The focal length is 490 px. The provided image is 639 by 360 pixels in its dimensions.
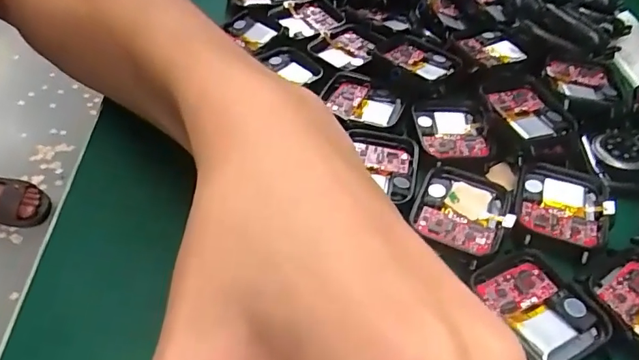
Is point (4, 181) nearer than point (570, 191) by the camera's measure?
No

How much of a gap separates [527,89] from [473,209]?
8.4 centimetres

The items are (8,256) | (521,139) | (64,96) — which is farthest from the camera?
(64,96)

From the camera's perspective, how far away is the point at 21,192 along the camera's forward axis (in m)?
1.134

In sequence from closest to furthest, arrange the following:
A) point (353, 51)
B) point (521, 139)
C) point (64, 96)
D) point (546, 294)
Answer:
point (546, 294)
point (521, 139)
point (353, 51)
point (64, 96)

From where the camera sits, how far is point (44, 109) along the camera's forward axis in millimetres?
1446

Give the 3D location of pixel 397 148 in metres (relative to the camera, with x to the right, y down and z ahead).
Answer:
(0.036, -0.015, 0.231)

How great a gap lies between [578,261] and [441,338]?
0.131 metres

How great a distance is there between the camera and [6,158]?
51.73 inches

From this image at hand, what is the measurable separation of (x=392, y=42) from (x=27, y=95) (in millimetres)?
1518

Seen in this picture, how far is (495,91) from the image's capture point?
0.246 m

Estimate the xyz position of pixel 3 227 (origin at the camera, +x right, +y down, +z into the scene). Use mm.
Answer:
(-703, 107, 1097)

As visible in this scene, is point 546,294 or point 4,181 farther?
point 4,181

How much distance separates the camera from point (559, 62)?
0.264m

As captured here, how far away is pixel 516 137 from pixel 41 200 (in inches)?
46.81

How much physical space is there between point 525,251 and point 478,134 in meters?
0.069

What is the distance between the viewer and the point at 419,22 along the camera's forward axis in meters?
0.287

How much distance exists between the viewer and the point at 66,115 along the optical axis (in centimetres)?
145.2

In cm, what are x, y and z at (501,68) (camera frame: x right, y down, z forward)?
(9.5, -5.8, 25.8)

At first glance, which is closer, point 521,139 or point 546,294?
point 546,294

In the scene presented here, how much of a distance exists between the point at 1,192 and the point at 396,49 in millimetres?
1139

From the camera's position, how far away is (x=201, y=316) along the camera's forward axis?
116mm

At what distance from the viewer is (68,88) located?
148.0 cm
